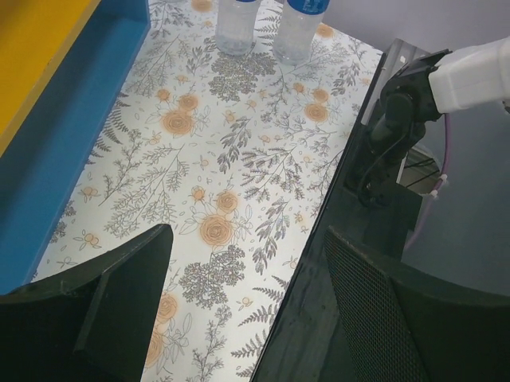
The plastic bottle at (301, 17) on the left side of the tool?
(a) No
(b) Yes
a
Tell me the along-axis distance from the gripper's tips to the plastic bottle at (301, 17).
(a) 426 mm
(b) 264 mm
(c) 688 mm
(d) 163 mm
a
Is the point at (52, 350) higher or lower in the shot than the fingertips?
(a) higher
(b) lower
b
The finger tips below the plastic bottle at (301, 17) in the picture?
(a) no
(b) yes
b
